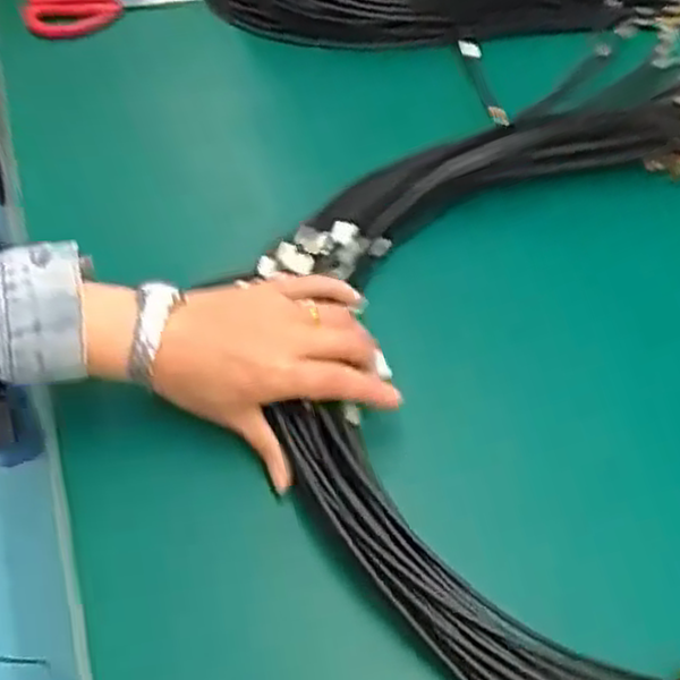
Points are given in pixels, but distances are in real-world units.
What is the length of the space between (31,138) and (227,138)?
23.0cm

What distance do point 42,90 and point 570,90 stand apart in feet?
1.82

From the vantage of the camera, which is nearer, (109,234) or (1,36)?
(1,36)

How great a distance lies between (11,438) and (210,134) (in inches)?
20.06

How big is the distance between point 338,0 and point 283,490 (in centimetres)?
45.3

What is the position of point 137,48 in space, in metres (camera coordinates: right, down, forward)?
(-0.197, -0.286, 0.820)

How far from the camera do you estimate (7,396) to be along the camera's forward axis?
449 mm

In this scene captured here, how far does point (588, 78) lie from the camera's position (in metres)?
0.68

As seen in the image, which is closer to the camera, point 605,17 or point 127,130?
point 605,17

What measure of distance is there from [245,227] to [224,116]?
0.16m

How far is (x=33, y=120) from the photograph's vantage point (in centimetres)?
92.2

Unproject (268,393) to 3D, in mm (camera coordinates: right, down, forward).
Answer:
(-39, 29, 446)

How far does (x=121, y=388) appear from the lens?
0.46m

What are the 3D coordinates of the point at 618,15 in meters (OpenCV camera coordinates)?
(0.253, -0.295, 0.733)

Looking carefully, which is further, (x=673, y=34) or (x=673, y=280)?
(x=673, y=34)

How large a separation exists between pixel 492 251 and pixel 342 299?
142mm

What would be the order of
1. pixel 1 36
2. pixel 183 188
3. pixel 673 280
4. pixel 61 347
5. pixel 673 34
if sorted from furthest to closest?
pixel 183 188 → pixel 1 36 → pixel 673 34 → pixel 673 280 → pixel 61 347

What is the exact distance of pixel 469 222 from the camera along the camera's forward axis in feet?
1.88

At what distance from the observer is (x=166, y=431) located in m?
0.47

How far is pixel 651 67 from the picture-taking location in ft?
2.25

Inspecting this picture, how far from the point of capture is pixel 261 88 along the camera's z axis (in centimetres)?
81.7

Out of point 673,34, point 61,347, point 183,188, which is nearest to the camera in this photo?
point 61,347

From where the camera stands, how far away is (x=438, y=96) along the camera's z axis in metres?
0.77
